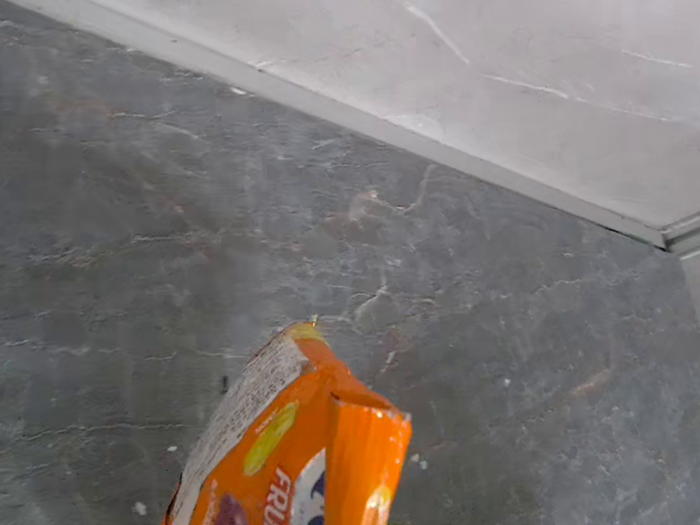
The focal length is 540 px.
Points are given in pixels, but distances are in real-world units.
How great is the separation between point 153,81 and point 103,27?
0.118 ft

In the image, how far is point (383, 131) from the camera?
0.410 metres

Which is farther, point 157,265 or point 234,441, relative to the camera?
point 157,265

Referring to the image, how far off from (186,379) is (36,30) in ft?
0.583

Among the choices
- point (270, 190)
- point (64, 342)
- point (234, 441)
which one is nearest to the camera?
point (234, 441)

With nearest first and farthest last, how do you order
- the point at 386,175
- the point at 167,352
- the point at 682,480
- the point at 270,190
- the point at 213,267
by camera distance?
the point at 167,352, the point at 213,267, the point at 270,190, the point at 386,175, the point at 682,480

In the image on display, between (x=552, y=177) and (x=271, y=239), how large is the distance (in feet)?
1.077

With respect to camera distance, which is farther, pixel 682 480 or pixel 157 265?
pixel 682 480

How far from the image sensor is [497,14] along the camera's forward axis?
355mm

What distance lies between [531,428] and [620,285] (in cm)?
22.6

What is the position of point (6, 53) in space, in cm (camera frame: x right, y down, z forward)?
(-16.3, -9.1, 25.9)

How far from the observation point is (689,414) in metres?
0.540

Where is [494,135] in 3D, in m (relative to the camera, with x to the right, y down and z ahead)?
(0.120, -0.097, 0.463)

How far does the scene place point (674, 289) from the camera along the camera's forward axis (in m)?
0.621

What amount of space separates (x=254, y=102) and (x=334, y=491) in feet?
0.963

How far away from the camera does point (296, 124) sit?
35.7 cm

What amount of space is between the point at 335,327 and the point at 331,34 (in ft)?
0.572

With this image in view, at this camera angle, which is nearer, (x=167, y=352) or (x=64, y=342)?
(x=64, y=342)

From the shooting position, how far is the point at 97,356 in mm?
234

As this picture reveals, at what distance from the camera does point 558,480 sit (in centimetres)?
38.7

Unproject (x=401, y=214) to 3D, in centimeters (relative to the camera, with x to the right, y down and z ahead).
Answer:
(3.5, -3.1, 38.5)

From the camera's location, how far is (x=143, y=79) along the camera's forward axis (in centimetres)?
30.0

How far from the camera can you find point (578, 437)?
16.51 inches
